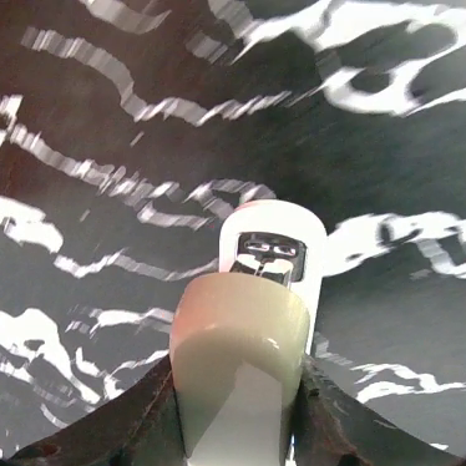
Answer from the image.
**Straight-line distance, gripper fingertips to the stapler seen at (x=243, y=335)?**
approx 0.056 meters

